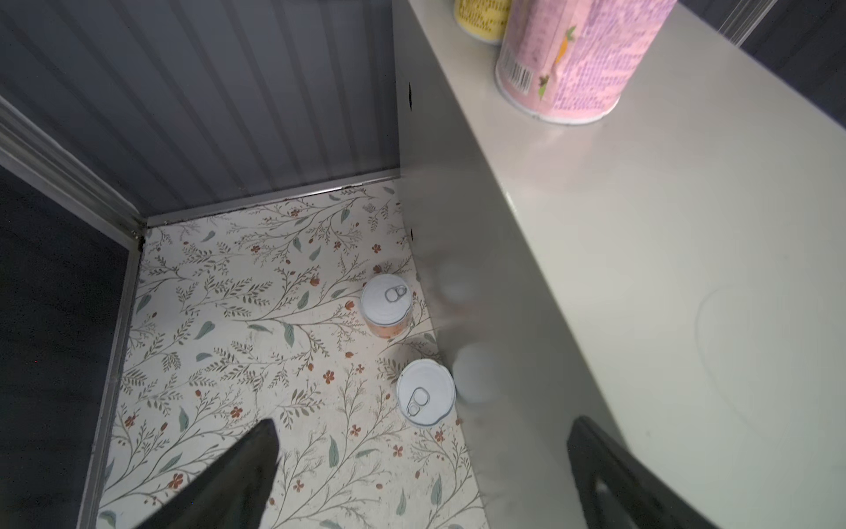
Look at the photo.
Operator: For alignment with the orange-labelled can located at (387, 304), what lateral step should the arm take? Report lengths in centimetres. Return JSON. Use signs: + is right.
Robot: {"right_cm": -4.7}
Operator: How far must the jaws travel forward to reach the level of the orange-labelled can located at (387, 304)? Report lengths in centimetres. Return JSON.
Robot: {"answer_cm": 29.5}
